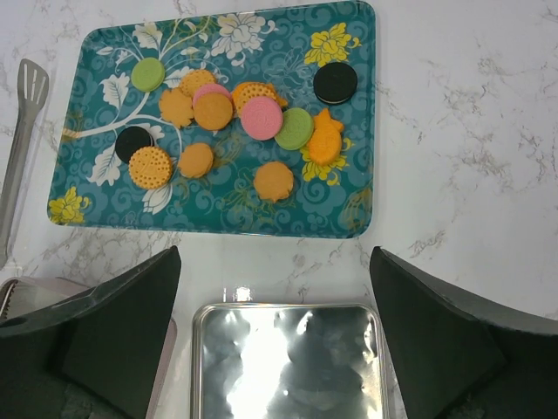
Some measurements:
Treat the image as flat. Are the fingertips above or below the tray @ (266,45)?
Below.
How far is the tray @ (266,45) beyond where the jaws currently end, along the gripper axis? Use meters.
0.33 meters.
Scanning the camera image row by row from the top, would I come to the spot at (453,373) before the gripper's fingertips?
No.
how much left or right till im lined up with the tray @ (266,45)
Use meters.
Left by 0.01 meters.
